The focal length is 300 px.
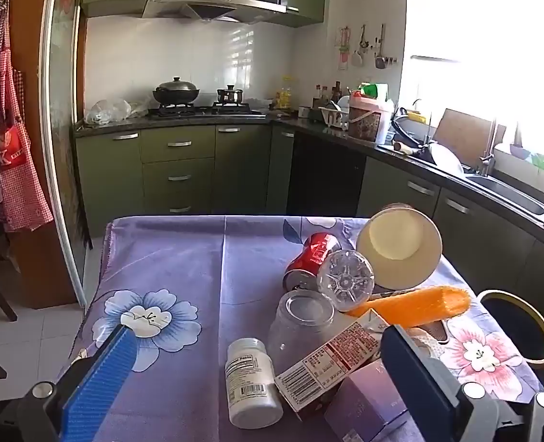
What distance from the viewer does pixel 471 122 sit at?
1.240m

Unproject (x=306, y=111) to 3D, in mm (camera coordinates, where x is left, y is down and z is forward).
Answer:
(-271, -851, 2192)

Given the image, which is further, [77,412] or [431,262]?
[431,262]

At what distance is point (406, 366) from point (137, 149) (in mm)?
1820

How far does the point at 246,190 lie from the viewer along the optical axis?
2.061 meters

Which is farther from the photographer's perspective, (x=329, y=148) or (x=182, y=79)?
(x=182, y=79)

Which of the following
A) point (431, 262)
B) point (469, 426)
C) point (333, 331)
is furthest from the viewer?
point (431, 262)

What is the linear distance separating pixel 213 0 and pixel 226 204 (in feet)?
4.673

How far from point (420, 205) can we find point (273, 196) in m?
1.180

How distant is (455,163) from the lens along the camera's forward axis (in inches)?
44.37

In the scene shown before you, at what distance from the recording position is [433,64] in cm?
143.0

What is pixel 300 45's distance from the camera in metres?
2.245

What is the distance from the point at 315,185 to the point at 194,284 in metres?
1.313

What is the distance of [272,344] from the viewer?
11.18 inches

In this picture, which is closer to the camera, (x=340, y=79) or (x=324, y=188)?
(x=324, y=188)

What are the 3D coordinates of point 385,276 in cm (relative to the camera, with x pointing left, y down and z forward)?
(-17.9, 8.4, 43.6)

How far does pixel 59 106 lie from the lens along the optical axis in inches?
44.05

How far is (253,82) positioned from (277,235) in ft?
6.896

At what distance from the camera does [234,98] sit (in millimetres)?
2011

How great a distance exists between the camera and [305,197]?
1.738 m

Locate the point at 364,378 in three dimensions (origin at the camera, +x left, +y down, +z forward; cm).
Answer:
(-7.5, 12.2, 20.2)

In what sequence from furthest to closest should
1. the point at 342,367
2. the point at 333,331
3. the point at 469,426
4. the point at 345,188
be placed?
the point at 345,188 > the point at 333,331 > the point at 342,367 > the point at 469,426

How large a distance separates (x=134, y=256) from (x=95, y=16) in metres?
2.124
